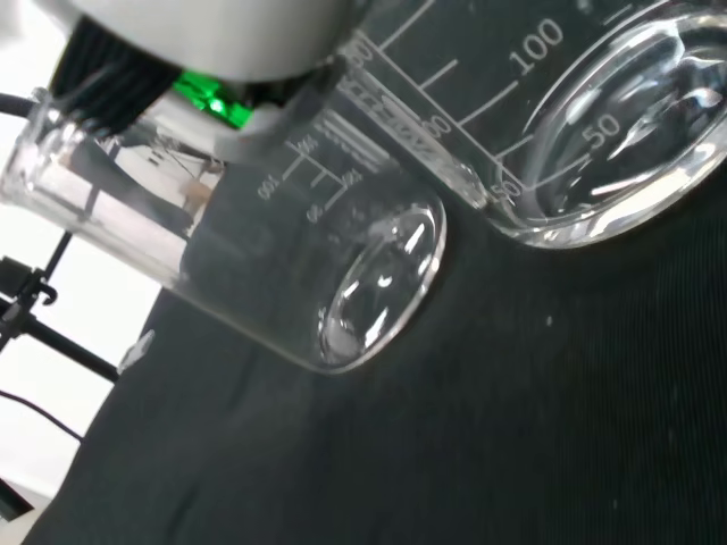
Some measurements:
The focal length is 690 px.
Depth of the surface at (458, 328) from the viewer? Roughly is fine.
Approximately 15 centimetres

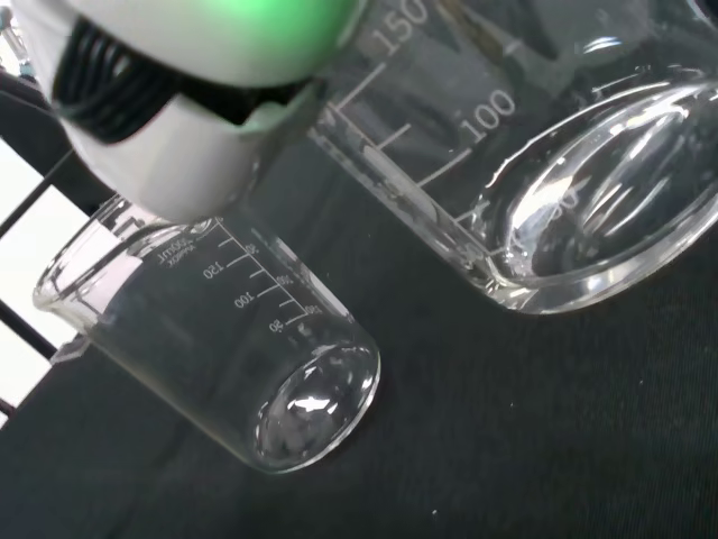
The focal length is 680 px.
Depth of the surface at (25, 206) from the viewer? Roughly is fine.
Approximately 69 centimetres

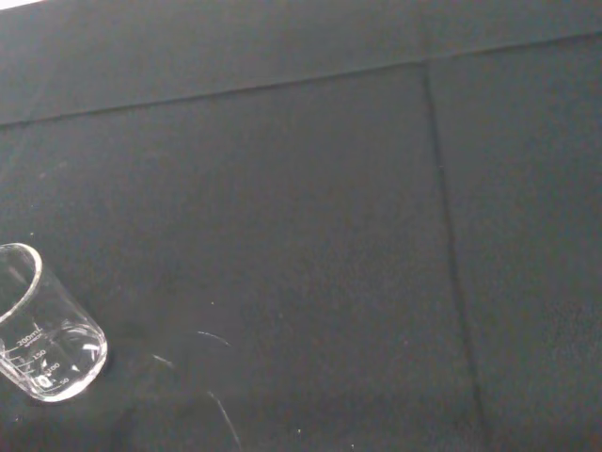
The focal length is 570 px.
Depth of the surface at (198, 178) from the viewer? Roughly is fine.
Approximately 53 centimetres

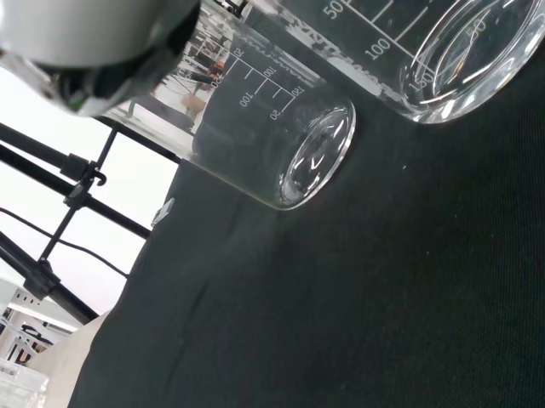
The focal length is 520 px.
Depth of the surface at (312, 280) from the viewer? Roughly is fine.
Approximately 19 centimetres

